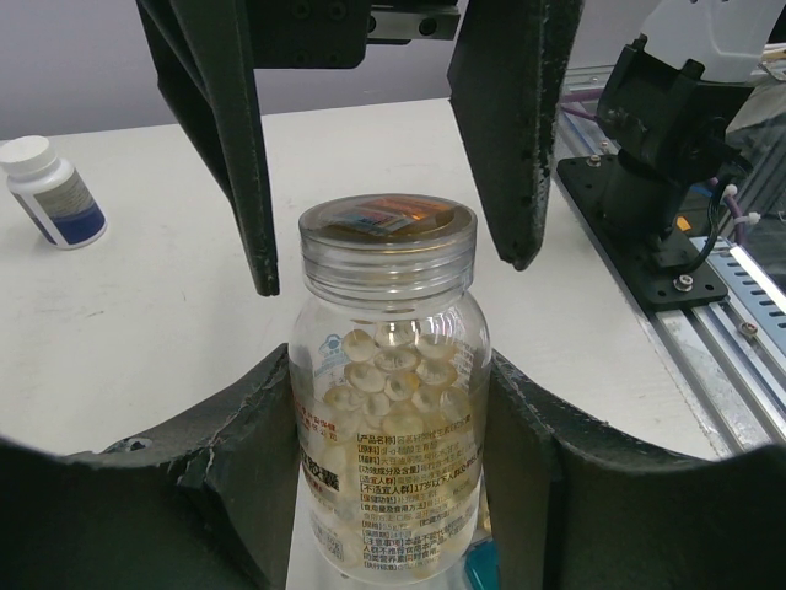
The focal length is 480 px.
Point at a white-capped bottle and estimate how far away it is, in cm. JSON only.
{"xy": [49, 191], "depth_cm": 38.5}
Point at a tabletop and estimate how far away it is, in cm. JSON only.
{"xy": [161, 307], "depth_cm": 37.9}
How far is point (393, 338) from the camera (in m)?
0.098
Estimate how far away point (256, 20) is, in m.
0.133
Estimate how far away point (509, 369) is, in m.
0.120
